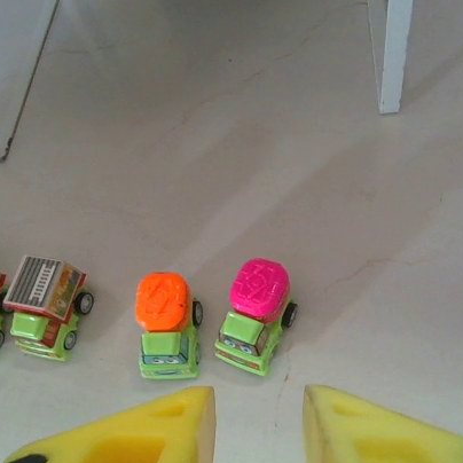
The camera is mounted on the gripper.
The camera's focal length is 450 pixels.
Operator: What's the depth of the pink-topped truck in this frame? Answer in a sentence.
Robot: The estimated depth of the pink-topped truck from the camera is 20.9 cm.
Operator: how long is the pink-topped truck actually, not in the image
Answer in a sentence.
Robot: The longest measurement of the pink-topped truck is around 5.4 cm.
